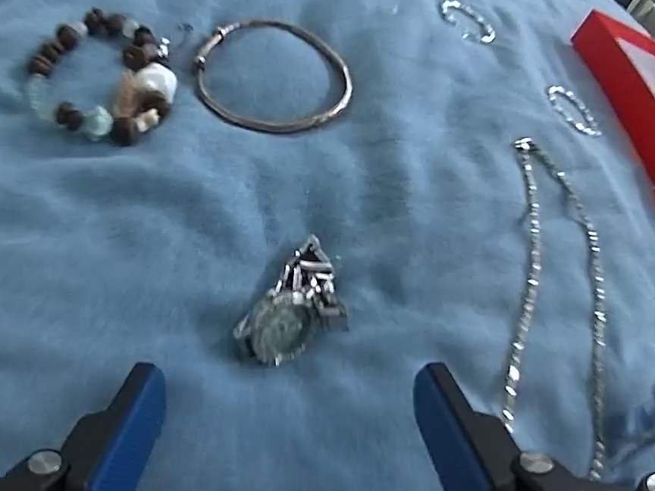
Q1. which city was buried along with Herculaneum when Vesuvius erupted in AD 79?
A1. Pompeii was buried in that eruption.

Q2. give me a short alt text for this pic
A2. Assorted jewelry spread out on wrinkled blue fabric, seen between two gripper fingers.

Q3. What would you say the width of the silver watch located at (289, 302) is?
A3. That'd be about 0.8 inches.

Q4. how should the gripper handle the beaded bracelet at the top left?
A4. Pinch it lightly by a few beads and lift slowly so the stringing isn't strained.

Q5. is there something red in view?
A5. Yes, at the upper right edge.

